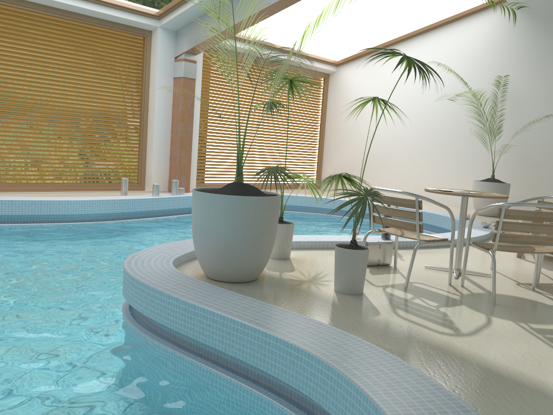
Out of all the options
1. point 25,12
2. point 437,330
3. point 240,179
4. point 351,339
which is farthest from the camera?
point 25,12

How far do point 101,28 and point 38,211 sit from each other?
3988 millimetres

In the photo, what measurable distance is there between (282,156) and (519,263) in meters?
8.36

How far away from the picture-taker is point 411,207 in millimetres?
4035

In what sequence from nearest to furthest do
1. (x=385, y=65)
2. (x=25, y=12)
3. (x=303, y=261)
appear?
(x=303, y=261), (x=25, y=12), (x=385, y=65)

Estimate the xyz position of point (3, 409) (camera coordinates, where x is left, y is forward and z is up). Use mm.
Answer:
(1216, 2359, -903)

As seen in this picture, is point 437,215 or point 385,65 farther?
point 385,65

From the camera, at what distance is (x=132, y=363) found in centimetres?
294

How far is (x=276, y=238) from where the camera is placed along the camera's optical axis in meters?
4.69

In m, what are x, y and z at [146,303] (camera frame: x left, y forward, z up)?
(0.82, 3.34, -0.61)

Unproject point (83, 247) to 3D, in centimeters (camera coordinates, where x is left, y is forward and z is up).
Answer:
(215, 587, -45)

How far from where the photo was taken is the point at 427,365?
2.54m

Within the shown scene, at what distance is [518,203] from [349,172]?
9.72 m

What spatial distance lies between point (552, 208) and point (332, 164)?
9.05 metres

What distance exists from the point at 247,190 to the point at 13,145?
6359 millimetres

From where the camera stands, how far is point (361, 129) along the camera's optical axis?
1303cm

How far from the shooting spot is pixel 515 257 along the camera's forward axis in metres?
5.67

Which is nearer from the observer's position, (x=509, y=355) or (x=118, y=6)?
(x=509, y=355)

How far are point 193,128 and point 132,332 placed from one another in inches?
296

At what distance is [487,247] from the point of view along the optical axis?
389 cm

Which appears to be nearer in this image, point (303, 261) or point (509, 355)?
point (509, 355)

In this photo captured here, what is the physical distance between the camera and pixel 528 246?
13.6 feet

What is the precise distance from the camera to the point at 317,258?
16.1 feet
